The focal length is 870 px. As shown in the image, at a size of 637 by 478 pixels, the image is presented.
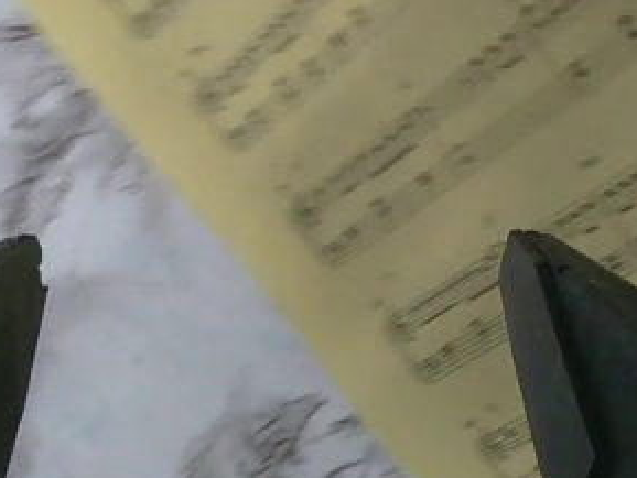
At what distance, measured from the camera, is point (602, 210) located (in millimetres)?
204

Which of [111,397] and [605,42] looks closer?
[605,42]

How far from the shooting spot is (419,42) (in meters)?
0.205

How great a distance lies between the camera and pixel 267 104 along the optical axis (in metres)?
0.233

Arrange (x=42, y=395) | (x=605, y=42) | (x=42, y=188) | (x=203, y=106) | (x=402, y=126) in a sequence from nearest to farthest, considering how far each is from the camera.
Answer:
(x=605, y=42)
(x=402, y=126)
(x=203, y=106)
(x=42, y=188)
(x=42, y=395)

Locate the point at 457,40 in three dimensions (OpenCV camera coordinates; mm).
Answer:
(33, -47, 201)

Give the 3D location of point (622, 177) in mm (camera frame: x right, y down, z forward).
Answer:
(70, -14, 198)

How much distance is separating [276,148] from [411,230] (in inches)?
1.70

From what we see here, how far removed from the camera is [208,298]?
0.903 ft

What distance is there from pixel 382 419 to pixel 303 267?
53 mm

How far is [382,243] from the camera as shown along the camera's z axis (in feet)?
0.776

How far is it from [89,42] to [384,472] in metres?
0.158

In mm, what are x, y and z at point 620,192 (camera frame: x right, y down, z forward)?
(70, -11, 200)

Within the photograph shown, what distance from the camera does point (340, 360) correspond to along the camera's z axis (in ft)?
0.858

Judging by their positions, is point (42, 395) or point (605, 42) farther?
point (42, 395)

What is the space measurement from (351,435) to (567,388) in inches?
6.15

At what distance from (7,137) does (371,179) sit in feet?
0.431

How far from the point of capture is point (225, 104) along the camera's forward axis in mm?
239

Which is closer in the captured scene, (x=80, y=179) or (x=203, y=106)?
(x=203, y=106)

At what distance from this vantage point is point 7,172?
292mm

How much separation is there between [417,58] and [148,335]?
0.142 m

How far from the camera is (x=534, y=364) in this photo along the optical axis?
14.5cm

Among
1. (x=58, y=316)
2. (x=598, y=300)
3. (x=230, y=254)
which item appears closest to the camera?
(x=598, y=300)
